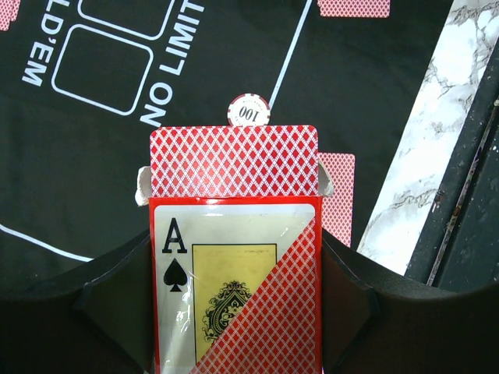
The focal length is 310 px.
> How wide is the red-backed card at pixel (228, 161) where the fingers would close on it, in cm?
2.6 cm
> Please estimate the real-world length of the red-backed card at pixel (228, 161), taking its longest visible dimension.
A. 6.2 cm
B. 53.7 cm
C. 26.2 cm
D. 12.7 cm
A
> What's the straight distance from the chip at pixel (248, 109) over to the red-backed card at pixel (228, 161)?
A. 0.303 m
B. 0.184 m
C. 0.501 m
B
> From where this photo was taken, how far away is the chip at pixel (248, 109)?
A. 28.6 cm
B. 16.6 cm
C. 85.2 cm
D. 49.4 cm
A
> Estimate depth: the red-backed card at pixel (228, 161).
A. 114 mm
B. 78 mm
A
